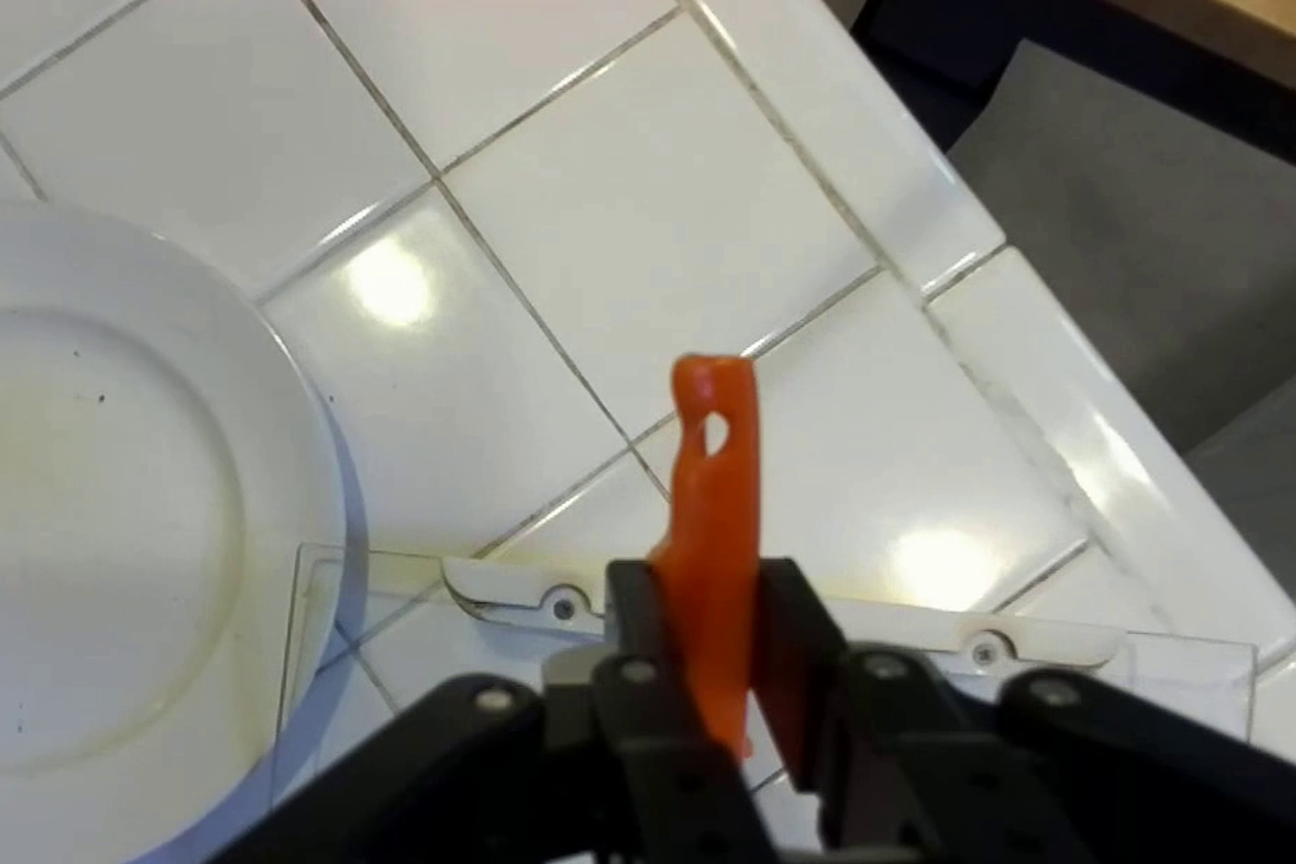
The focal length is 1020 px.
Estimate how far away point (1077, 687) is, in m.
0.12
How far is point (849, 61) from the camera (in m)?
0.34
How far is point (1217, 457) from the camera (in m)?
1.05
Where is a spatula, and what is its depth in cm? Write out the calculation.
Location: (716, 486)
Endpoints: (651, 554), (759, 559)
Span in the image = √((759 − 651)² + (559 − 554)²) = 108 px
True span ≈ 1.7 cm
Depth = focal length × true span / span in the image = 1020 × 1.7 / 108 = 16.1 cm
